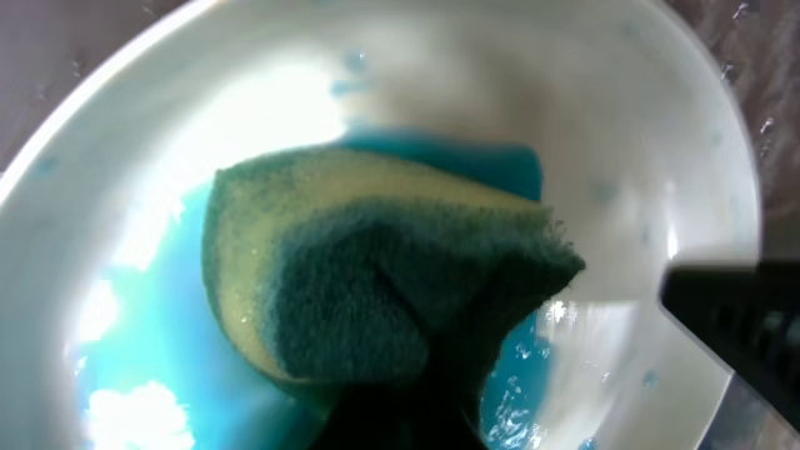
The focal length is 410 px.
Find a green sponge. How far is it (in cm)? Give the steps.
Position in the image: (376, 256)
Endpoints: (389, 382), (395, 159)
Apparent size = √((395 − 389)² + (382 − 159)²) = 223 px
Actual size ≈ 4.5 cm
Depth = focal length × actual size ÷ apparent size = 410 × 4.5 ÷ 223 = 8.3 cm
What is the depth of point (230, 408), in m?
0.091
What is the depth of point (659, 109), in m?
0.113
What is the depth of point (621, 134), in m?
0.109
